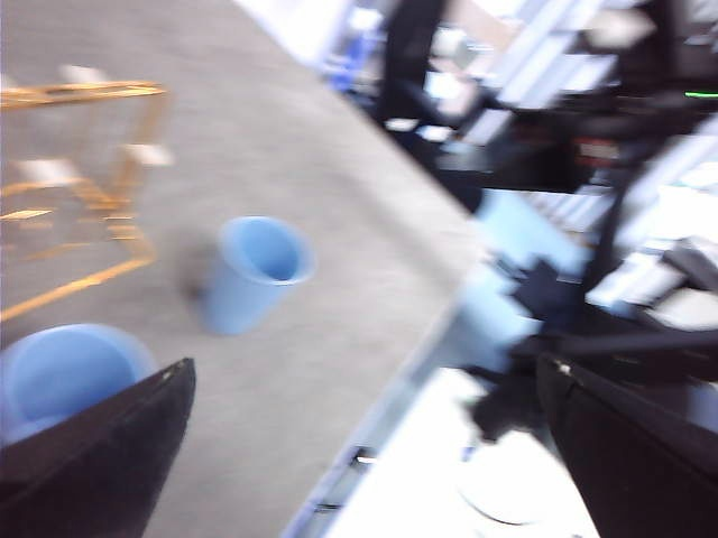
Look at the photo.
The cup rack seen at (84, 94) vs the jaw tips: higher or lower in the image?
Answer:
higher
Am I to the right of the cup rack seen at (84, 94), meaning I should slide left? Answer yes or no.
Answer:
yes
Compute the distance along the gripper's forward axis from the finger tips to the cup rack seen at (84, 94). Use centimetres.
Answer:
28.6
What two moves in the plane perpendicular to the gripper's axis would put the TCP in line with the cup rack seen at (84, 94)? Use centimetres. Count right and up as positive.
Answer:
-20.9, 6.1
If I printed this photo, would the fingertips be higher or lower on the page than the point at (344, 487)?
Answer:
higher
